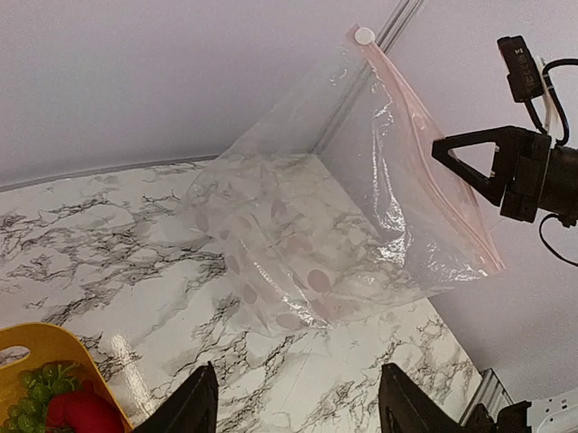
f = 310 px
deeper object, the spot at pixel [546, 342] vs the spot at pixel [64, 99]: The spot at pixel [546, 342]
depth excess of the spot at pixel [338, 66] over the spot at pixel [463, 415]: 164 mm
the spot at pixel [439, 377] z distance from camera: 488 mm
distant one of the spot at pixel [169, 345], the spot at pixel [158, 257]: The spot at pixel [158, 257]
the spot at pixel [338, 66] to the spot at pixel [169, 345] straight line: 626 mm
